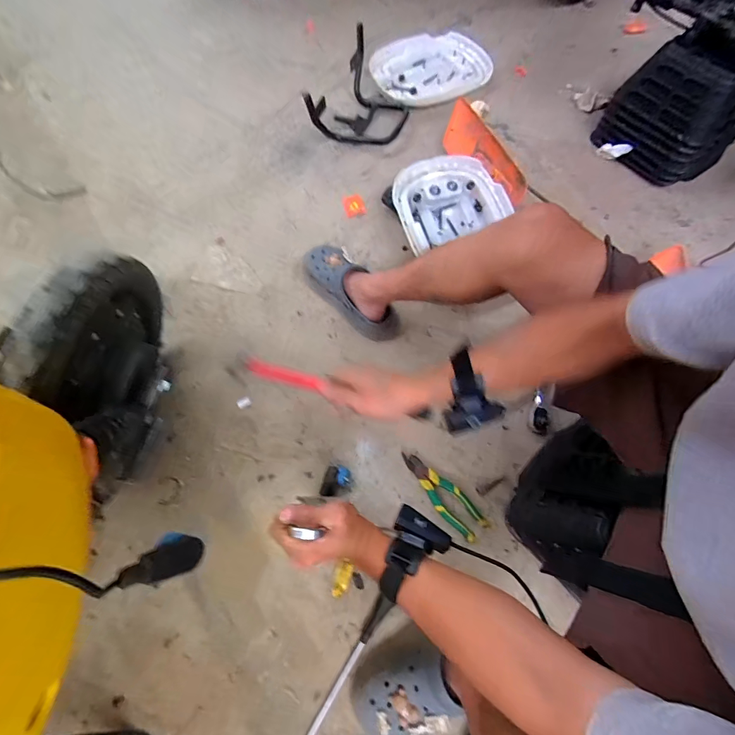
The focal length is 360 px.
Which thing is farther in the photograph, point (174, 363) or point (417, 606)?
point (174, 363)

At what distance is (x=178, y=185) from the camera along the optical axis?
98.8 cm

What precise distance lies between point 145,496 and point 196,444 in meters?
0.129

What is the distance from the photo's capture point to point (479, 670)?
0.315m

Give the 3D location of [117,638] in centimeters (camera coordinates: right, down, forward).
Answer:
(-42.2, 45.7, 61.5)

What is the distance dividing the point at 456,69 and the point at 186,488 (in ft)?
4.674

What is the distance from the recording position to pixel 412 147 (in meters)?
1.015

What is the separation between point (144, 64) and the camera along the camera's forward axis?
1.146 meters

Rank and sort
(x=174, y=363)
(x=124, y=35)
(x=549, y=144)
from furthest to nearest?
(x=124, y=35), (x=549, y=144), (x=174, y=363)

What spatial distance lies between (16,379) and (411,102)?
45.99 inches

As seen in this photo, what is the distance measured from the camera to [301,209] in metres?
0.945

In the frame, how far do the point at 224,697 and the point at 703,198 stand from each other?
1.498 meters

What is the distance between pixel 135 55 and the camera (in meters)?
1.145

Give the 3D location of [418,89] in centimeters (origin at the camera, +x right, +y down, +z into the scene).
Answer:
(15.8, -86.3, 113.2)

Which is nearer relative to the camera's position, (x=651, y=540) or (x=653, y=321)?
(x=653, y=321)

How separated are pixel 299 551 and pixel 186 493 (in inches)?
17.71

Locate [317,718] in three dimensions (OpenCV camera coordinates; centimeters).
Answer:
(-7.9, 55.9, 58.1)

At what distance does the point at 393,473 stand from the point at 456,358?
376 mm

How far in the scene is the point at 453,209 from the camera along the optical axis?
2.933 ft

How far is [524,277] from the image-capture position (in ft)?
1.588

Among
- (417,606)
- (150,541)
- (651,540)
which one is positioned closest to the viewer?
(417,606)

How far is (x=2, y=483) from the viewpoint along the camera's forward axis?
0.234 meters

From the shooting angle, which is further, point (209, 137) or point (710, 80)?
point (209, 137)
